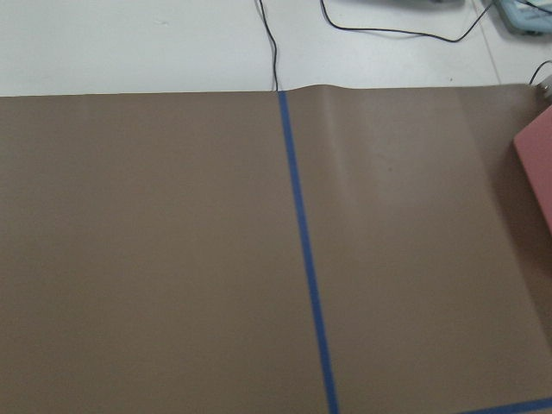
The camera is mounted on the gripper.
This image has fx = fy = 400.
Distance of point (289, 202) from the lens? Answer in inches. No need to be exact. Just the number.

18

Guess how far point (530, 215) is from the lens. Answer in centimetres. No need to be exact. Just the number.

50

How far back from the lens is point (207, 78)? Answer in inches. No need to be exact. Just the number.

24

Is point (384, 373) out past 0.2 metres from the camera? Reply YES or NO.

YES.

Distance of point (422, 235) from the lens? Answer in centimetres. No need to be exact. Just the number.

47

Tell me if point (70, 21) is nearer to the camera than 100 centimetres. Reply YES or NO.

YES.

